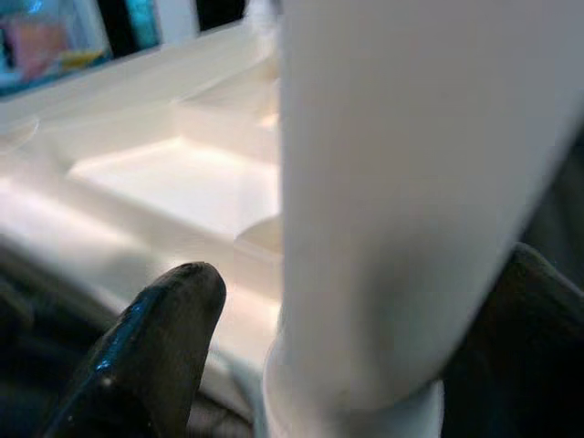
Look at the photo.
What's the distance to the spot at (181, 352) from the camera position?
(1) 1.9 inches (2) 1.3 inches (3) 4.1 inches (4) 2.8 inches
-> 4
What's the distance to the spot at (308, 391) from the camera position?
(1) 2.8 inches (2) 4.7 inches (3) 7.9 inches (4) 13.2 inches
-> 1
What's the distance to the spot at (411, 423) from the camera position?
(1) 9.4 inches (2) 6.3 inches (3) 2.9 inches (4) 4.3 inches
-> 3
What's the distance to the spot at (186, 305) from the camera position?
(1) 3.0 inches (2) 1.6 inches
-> 1
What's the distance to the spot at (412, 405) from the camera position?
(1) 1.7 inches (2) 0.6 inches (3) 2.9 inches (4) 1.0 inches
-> 3
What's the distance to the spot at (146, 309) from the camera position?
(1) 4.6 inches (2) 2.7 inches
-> 2
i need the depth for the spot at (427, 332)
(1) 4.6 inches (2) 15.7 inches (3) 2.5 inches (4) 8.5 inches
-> 3
